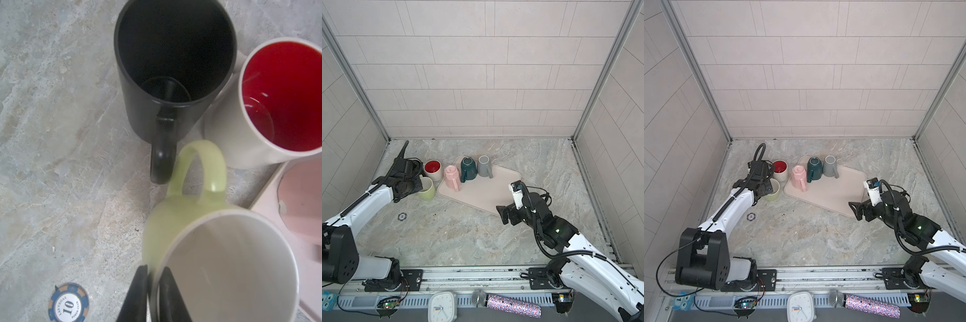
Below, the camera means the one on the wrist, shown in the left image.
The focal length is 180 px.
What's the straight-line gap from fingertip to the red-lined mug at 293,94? 18.8 cm
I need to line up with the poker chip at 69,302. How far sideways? left 8.3 cm
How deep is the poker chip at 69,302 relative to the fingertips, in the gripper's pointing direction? 4.9 cm
